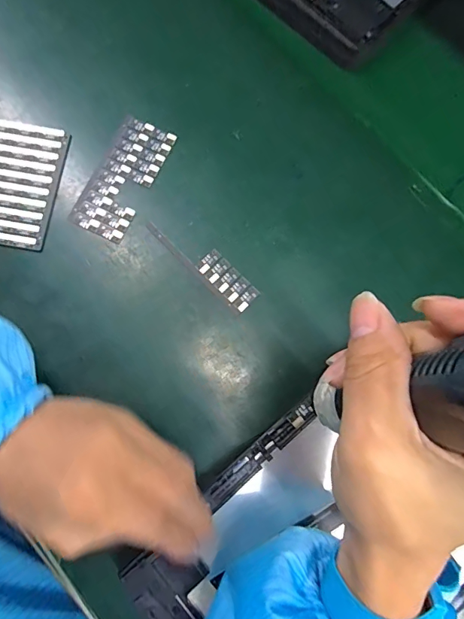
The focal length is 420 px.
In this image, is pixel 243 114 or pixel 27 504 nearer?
pixel 27 504

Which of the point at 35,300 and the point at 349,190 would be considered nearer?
the point at 35,300

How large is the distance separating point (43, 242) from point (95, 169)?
0.070 meters

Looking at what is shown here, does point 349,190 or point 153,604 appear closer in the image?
point 153,604

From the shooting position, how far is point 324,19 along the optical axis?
35.2 cm

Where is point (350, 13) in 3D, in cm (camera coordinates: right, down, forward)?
(9.5, -24.3, 34.9)

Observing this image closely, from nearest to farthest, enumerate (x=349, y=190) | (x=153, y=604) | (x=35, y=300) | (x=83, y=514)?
(x=83, y=514) → (x=153, y=604) → (x=35, y=300) → (x=349, y=190)

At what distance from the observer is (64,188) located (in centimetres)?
32.3

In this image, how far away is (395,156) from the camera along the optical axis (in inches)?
13.85

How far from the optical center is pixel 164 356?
309 millimetres

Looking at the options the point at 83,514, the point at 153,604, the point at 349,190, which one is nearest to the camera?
the point at 83,514

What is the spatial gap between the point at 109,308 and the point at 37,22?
9.63 inches

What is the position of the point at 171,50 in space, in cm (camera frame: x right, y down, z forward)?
(-5.1, -21.3, 34.2)

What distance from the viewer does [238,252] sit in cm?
32.5

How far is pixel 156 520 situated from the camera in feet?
0.664

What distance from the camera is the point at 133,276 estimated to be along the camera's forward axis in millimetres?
316

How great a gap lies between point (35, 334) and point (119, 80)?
0.211 m

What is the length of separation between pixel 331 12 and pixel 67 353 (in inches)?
13.55

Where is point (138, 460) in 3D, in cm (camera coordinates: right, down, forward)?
(-4.6, 7.3, 20.5)

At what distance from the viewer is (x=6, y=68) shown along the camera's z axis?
1.094 feet

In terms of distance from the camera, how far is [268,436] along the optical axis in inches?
11.08

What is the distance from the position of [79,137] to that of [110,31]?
89 millimetres

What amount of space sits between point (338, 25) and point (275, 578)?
0.394 m
